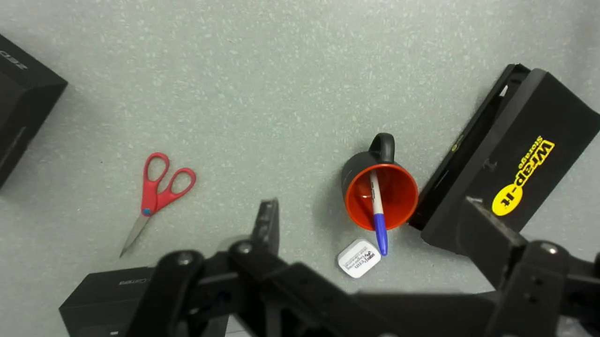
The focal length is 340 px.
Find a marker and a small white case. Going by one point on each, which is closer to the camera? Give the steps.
Marker: pixel (376, 193), depth ~ 44.4 cm
Small white case: pixel (359, 256), depth ~ 53.1 cm
Depths: 44.4 < 53.1
Closer to the camera: marker
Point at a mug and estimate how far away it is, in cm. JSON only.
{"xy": [399, 188], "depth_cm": 46.1}
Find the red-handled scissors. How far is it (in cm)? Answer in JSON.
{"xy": [155, 200], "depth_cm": 48.6}
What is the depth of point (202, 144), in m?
0.473
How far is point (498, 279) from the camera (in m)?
0.130
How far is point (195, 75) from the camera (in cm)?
44.2
